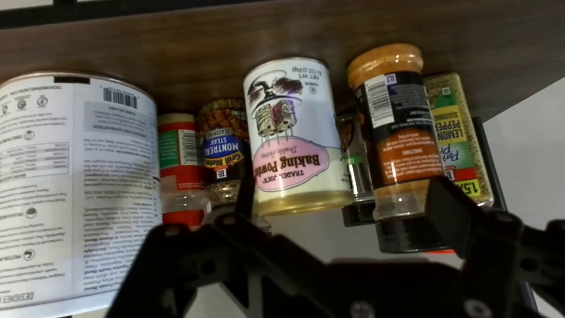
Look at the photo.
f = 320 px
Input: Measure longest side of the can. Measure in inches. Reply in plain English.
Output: At full length, the can measures close to 4.0 inches.
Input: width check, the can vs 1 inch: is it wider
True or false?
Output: True
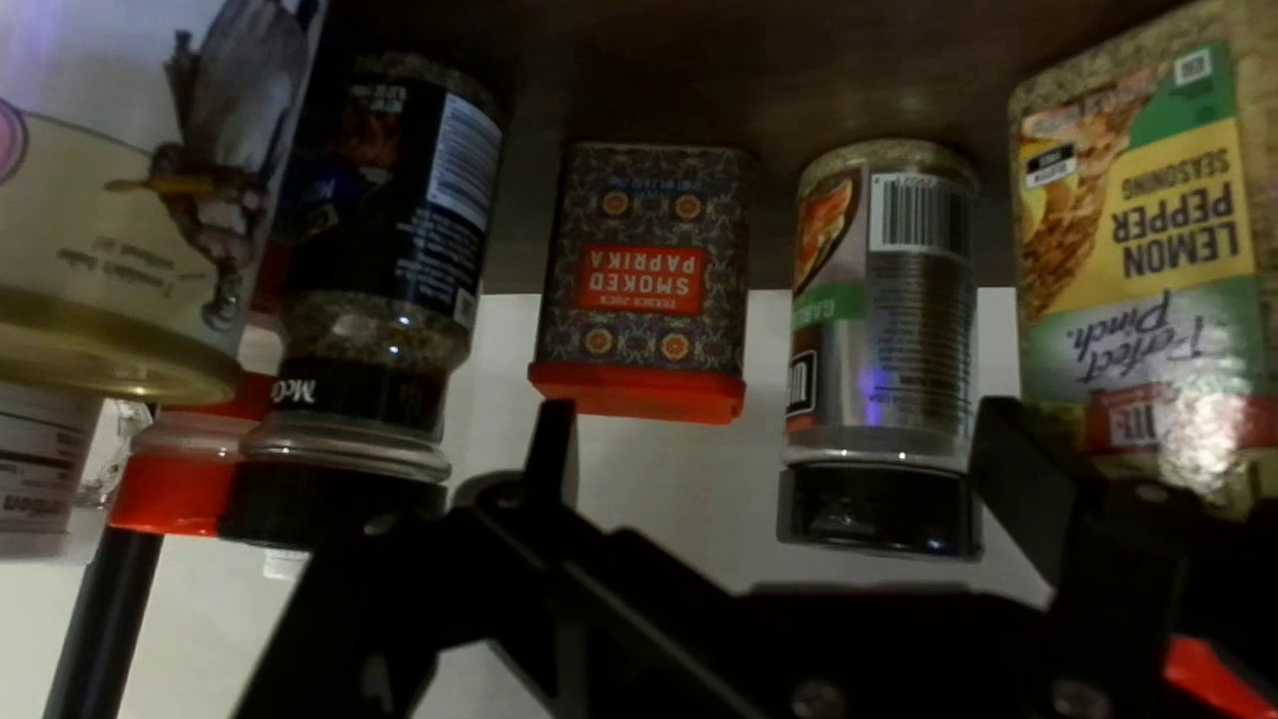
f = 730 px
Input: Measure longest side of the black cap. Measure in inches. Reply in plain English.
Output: At full length, the black cap measures close to 2.1 inches.
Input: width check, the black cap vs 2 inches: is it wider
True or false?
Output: False
